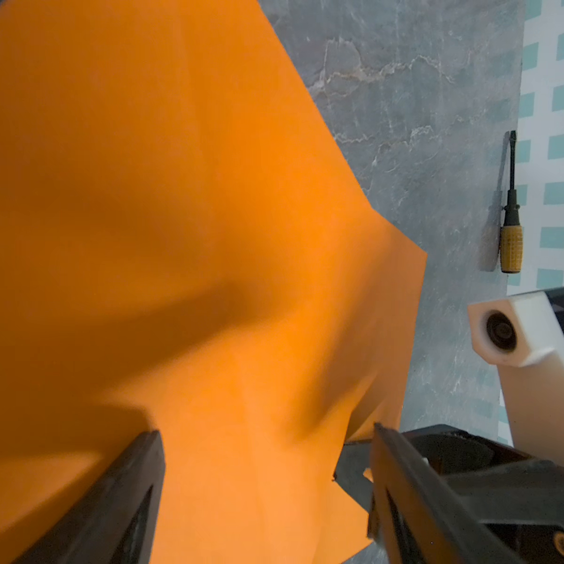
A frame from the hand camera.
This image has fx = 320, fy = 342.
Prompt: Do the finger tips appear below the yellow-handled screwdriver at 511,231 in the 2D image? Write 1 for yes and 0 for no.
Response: 1.

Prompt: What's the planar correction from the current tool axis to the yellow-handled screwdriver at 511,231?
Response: The sideways and vertical offset from the gripper's axis to the yellow-handled screwdriver at 511,231 is 30.8 centimetres to the right and 4.4 centimetres down.

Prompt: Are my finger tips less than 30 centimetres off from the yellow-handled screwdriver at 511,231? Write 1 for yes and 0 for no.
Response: 0

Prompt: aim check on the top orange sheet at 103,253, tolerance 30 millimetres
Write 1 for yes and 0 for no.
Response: 0

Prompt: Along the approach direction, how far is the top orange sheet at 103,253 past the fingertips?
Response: Only counting the approach direction, the top orange sheet at 103,253 is forward of the fingertip plane by 1.4 centimetres.

